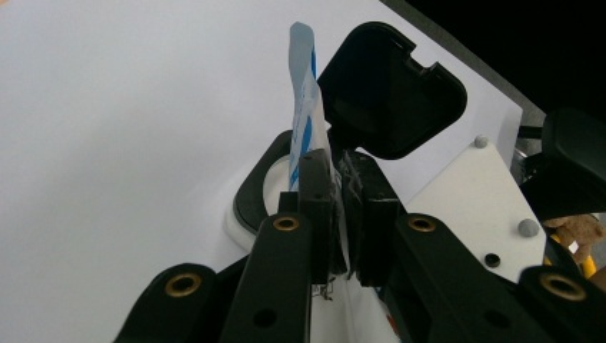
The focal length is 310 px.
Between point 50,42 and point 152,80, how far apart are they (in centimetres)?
8.1

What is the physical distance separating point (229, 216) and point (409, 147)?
14.8 centimetres

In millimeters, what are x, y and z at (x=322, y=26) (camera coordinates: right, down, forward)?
(24, -167, 356)

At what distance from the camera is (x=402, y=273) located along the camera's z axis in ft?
0.24

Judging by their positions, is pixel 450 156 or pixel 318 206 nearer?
pixel 318 206

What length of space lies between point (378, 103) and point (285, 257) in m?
0.14

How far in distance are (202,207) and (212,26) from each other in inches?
7.21

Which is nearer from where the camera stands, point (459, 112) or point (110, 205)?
point (459, 112)

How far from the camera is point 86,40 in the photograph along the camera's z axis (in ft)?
0.85

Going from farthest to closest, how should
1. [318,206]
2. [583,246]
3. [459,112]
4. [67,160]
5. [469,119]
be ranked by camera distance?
[583,246] > [469,119] > [67,160] > [459,112] > [318,206]

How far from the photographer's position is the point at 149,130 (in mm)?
253

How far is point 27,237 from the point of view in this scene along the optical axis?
20.4 cm

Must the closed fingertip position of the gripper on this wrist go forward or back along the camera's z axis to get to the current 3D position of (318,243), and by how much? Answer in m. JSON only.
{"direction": "back", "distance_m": 0.030}

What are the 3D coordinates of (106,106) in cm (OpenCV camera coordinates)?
(-15.7, -5.2, 24.8)

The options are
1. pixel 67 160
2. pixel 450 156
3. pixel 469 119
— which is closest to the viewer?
pixel 67 160

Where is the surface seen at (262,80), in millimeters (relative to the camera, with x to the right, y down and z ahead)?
(-39, -89, 305)

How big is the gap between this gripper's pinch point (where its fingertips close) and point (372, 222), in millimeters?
33

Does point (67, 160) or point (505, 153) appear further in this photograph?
point (505, 153)

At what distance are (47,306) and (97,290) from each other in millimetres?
27

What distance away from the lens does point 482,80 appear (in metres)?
0.43

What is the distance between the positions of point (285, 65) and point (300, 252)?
0.29 meters

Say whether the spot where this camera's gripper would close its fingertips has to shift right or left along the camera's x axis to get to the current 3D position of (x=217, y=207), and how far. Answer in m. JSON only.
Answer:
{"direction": "left", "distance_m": 0.079}

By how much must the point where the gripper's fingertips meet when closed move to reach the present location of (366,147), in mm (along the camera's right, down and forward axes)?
(33, -22, 95)

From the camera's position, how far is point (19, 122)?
224 millimetres

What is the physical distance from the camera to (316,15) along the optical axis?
1.176ft

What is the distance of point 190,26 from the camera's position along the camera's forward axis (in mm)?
298

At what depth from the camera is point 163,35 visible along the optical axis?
0.28 metres
